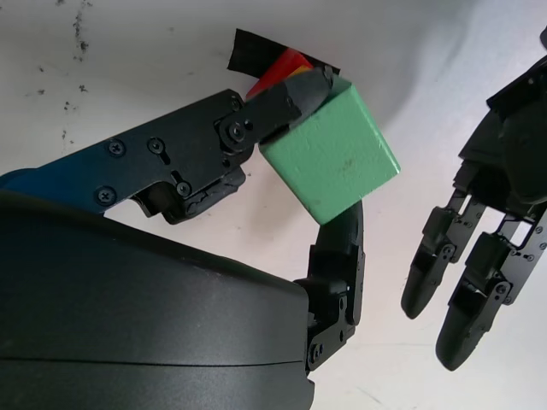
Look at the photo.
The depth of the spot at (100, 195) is 2.8 in.
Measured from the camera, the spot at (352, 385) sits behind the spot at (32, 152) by 8.1 in.
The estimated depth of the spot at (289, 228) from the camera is 13.2 in.
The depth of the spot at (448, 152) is 12.5 in.
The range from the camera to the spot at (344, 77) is 10.7 in.
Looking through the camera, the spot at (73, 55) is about 9.5 in away.
